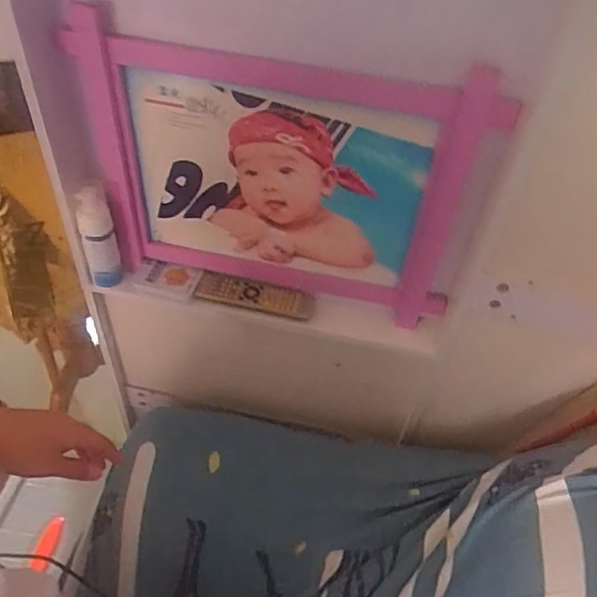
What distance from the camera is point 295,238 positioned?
824 millimetres

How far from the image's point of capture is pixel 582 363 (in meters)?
0.80

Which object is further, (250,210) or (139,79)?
(250,210)

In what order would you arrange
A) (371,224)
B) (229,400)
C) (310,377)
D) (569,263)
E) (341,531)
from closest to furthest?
(569,263) < (371,224) < (341,531) < (310,377) < (229,400)

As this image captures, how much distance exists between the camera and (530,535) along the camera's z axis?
634 mm

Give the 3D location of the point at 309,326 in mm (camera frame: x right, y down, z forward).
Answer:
(18, 43, 881)

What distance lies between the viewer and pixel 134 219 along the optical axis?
2.817 feet

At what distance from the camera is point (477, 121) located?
2.037ft

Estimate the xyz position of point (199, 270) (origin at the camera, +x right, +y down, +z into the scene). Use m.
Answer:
(-0.158, -0.045, 0.907)

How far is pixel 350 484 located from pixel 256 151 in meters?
0.55

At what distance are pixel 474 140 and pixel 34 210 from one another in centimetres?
65.8

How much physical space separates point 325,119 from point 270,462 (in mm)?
596

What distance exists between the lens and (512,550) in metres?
0.64

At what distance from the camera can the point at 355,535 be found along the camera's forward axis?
862 millimetres

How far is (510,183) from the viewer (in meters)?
0.67

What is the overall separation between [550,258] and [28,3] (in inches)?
34.79

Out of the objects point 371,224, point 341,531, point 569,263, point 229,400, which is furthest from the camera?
point 229,400

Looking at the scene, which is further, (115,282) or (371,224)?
(115,282)

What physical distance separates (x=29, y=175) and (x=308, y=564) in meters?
0.71

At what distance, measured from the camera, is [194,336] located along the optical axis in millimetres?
969

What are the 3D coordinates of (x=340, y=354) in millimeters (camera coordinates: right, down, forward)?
(68, 90, 923)

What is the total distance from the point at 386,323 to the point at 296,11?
45.3 centimetres

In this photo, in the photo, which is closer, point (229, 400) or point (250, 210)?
point (250, 210)
